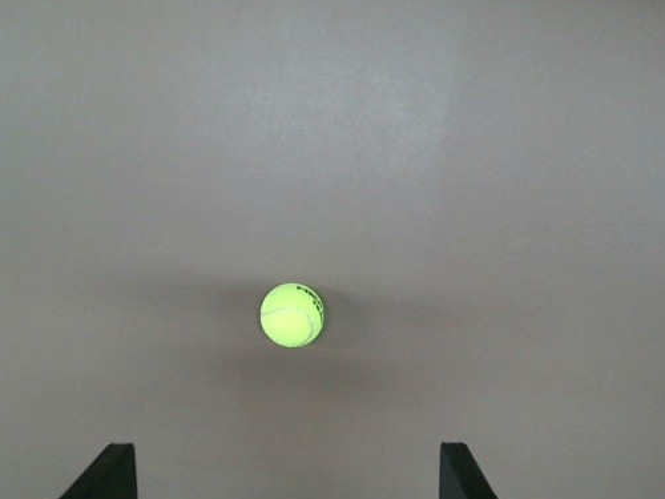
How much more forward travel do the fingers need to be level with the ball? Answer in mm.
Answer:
333 millimetres
